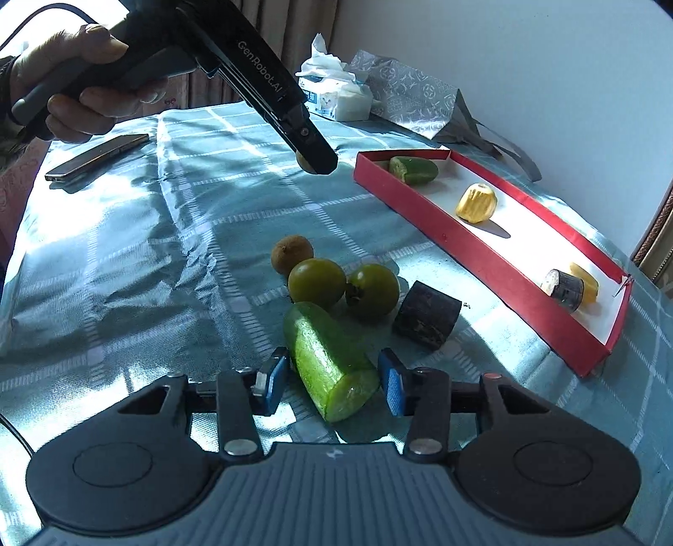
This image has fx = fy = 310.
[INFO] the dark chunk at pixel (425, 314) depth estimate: 176 mm.
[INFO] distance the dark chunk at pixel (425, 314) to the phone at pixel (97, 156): 435 mm.
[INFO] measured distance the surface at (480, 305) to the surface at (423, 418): 185 mm.
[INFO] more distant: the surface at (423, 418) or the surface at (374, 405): The surface at (374, 405).
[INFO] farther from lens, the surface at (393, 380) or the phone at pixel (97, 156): The phone at pixel (97, 156).
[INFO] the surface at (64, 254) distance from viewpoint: 195 mm.
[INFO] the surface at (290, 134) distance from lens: 168 mm.
